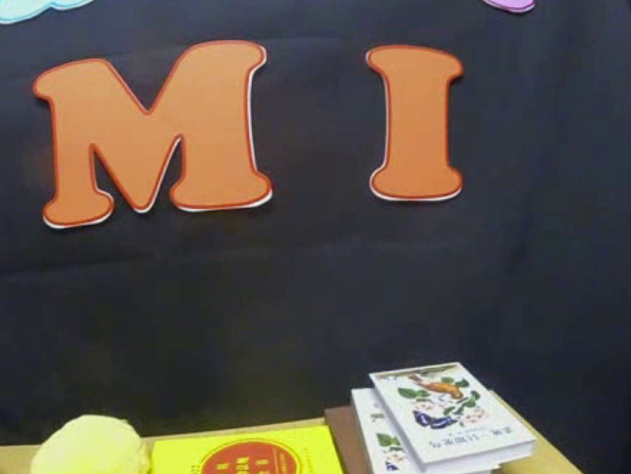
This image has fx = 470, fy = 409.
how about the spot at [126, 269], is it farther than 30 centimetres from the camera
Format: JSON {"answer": true}
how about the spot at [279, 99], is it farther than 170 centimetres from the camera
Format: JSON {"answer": false}
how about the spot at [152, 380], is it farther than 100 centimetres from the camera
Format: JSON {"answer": false}
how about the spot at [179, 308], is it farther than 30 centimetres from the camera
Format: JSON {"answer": true}
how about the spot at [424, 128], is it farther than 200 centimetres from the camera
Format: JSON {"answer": false}
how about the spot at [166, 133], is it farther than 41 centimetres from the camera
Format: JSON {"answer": true}
